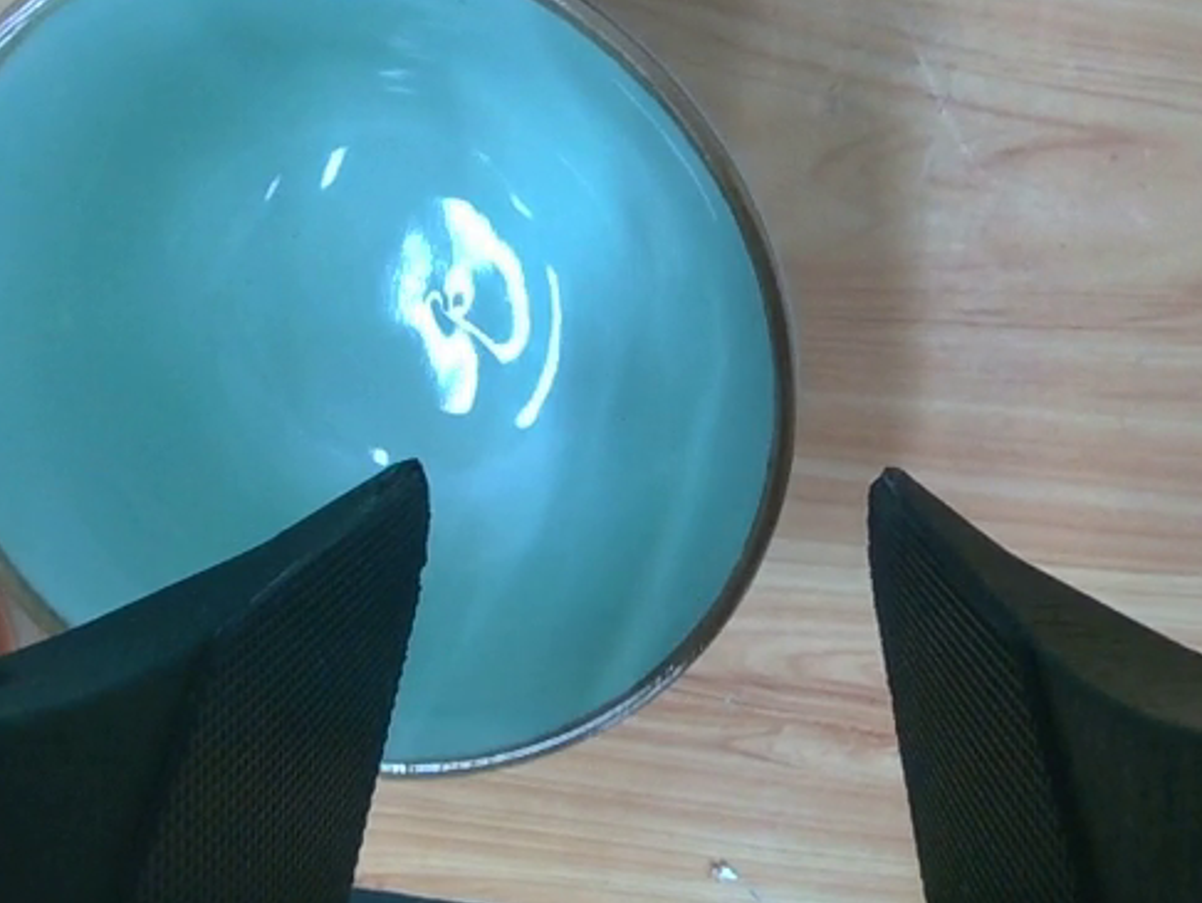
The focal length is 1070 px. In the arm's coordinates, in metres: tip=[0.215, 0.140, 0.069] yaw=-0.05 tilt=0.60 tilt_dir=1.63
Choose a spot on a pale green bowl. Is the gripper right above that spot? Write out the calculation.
Pale green bowl: at (330, 228)
Spot straight below the gripper: (646, 484)
Error right in the image ≈ -0.050 m
Error up in the image ≈ 0.033 m
Image right, in the arm's axes = (cos(yaw), sin(yaw)) = (cos(-0.05), sin(-0.05)) = (0.999, -0.050)
Image up, in the arm's axes = (-sin(yaw), cos(yaw)) = (0.050, 0.999)
Move = error right · image right + error up · image up = -0.050 · (0.999, -0.050) + 0.033 · (0.050, 0.999) = (-0.048, 0.035) m
Target = tip + move = (0.215, 0.140) + (-0.048, 0.035) = (0.167, 0.175) m
Length of the move = √((-0.048)² + 0.035²) = 0.059 m
Lined up (within 0.02 m)? 0.059 ≥ 0.02, so no
